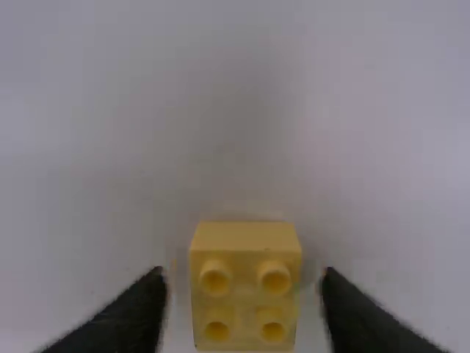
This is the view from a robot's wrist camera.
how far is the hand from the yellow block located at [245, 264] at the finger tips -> 0.020 metres.
